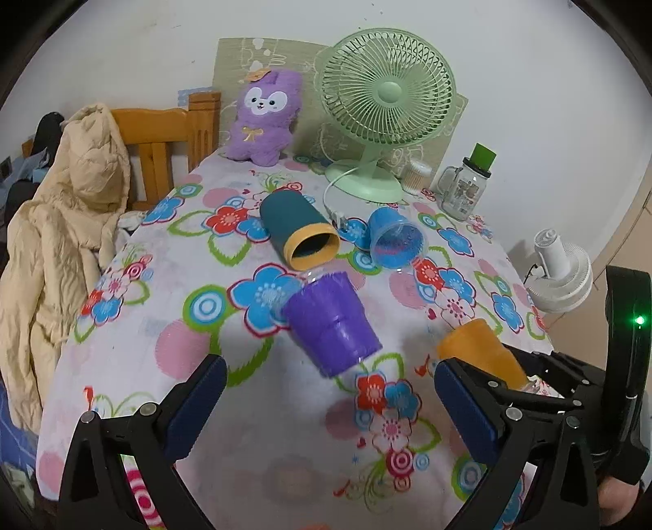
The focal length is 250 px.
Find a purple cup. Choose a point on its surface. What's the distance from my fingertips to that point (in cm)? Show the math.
Where the fingertips would meet: at (328, 349), depth ≈ 13.1 cm
Purple cup: at (324, 315), depth ≈ 18.8 cm
Forward = object depth − fingertip depth = 18.8 − 13.1 = 5.7 cm
Right of the fingertips ≈ -0.2 cm
Down from the fingertips ≈ -1.1 cm
Total distance = √(forward² + right² + down²) = √(5.7² + (-0.2)² + (-1.1)²) = 5.8 cm
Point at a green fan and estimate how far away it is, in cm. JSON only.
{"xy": [386, 87], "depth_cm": 27.1}
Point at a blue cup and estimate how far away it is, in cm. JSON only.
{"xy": [397, 240], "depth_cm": 36.5}
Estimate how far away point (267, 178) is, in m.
0.435
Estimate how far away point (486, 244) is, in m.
0.485
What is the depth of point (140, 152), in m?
0.458
